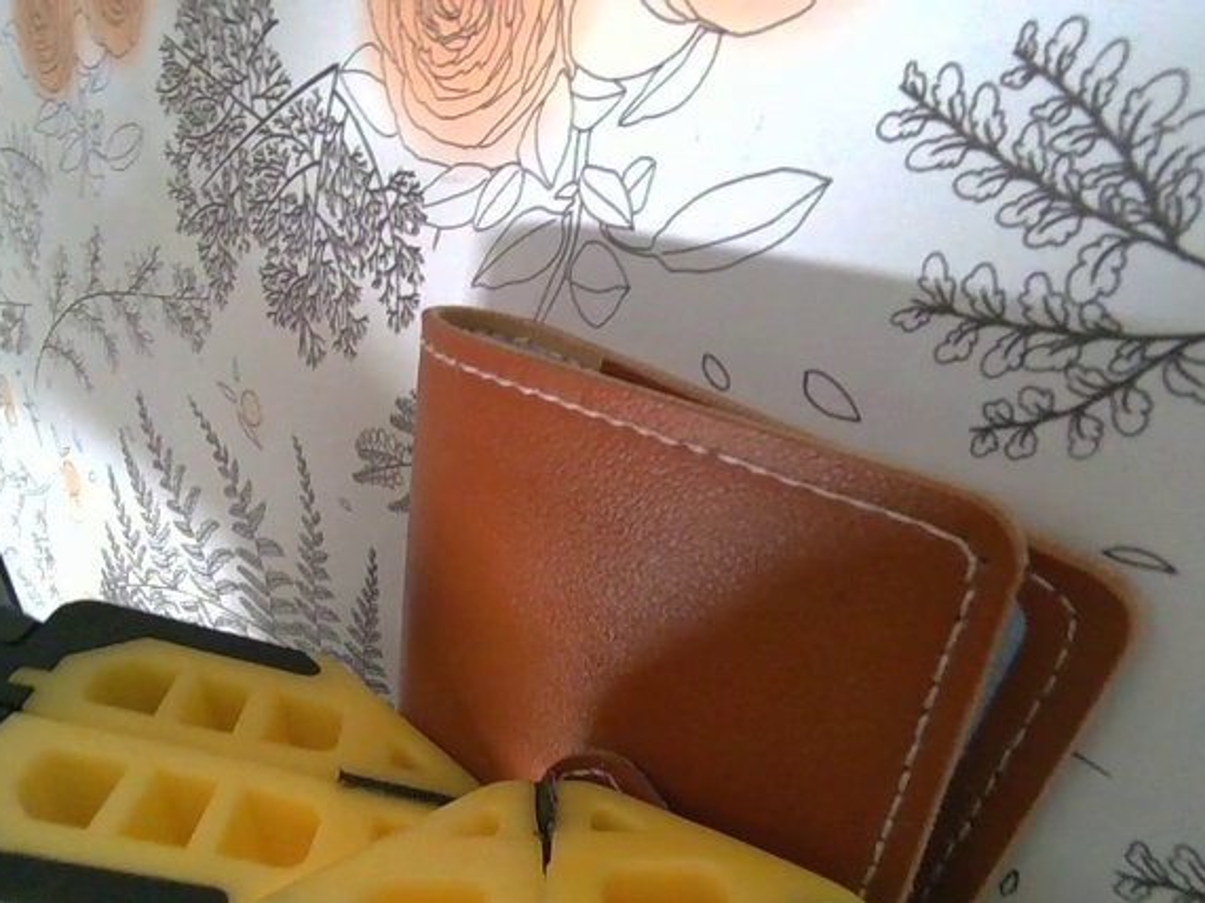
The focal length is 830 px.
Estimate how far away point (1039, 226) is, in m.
0.066
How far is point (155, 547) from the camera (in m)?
0.218
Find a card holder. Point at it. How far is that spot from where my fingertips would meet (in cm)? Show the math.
Where the fingertips would meet: pixel (546, 819), depth ≈ 9.3 cm
Card holder: pixel (667, 581), depth ≈ 8.0 cm
Forward = object depth - fingertip depth = 8.0 - 9.3 = -1.3 cm
Right of the fingertips ≈ 1.2 cm
Down from the fingertips ≈ -2.8 cm
Total distance = sqrt(forward^2 + right^2 + down^2) = sqrt((-1.3)^2 + 1.2^2 + (-2.8)^2) = 3.3 cm
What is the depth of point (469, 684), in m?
0.106
